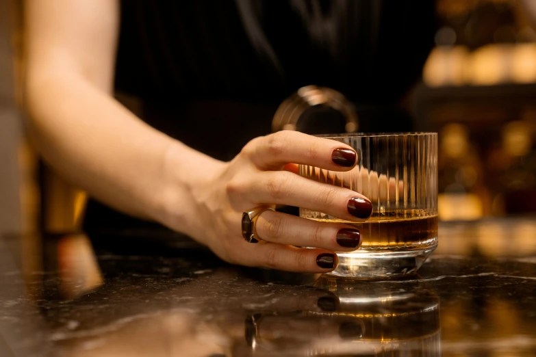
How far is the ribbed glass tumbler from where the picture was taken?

It's about 0.54 m away.

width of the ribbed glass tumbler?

Something like 0.08 m.

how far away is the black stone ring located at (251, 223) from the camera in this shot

Around 0.56 m.

